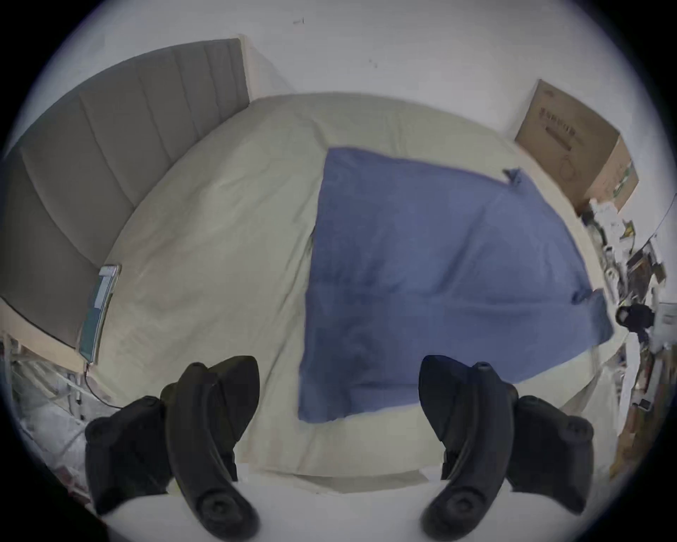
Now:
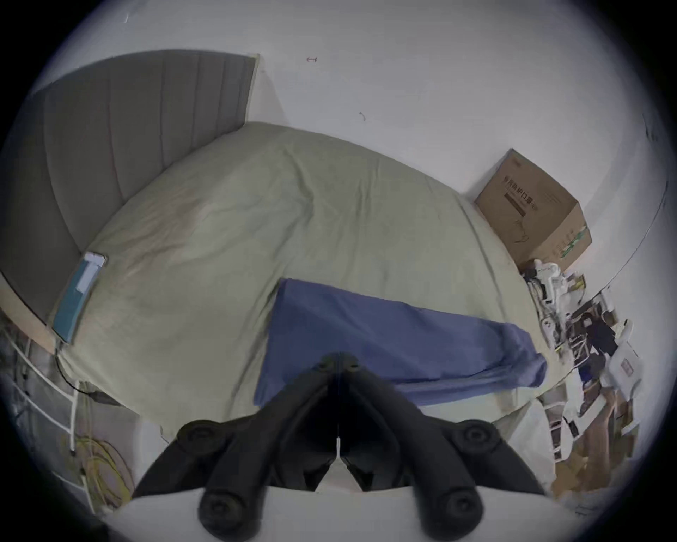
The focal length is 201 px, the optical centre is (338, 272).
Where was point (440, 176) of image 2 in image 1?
[472, 114]
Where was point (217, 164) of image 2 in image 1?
[224, 143]
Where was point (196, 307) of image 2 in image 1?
[211, 296]
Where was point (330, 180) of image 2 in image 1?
[354, 128]
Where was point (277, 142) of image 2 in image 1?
[286, 107]
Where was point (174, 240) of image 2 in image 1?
[184, 227]
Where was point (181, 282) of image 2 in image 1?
[192, 271]
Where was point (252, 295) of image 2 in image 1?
[276, 268]
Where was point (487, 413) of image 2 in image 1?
[565, 385]
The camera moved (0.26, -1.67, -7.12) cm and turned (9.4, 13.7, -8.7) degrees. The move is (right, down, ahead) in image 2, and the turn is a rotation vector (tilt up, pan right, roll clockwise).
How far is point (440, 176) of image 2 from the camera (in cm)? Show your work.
Match in image 1: (472, 114)
Lens distortion: too large to triangulate
Depth ≈ 104.5 cm
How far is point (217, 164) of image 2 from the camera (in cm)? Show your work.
Match in image 1: (224, 143)
Lens distortion: too large to triangulate
Depth ≈ 43.7 cm
